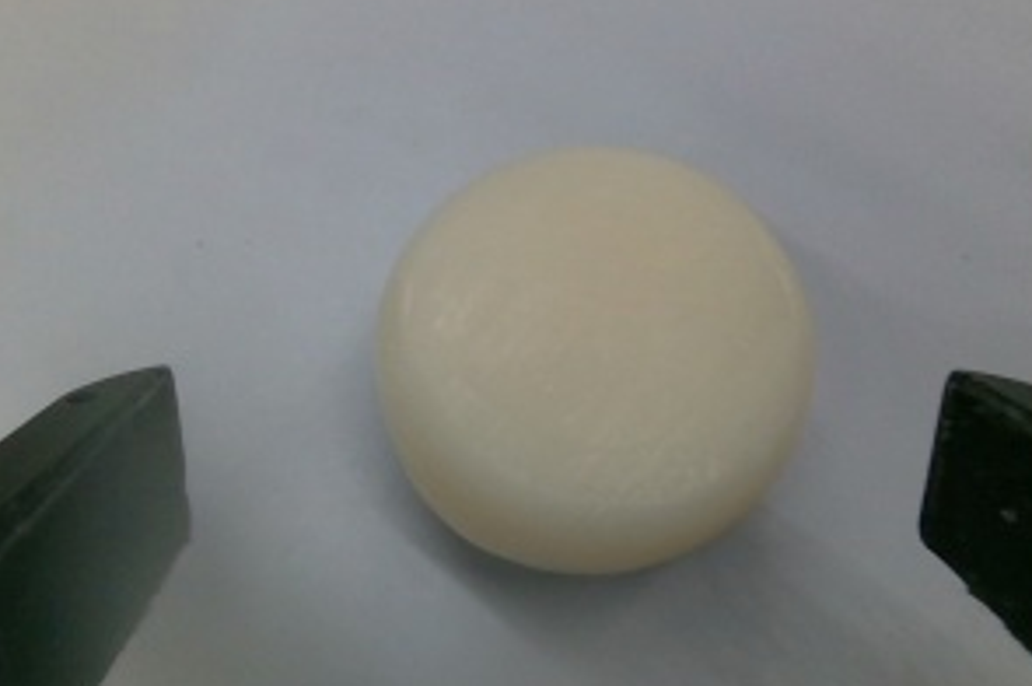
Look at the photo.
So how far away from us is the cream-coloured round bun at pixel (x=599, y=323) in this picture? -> 10.7 cm.
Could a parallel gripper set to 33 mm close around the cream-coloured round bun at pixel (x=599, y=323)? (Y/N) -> N.
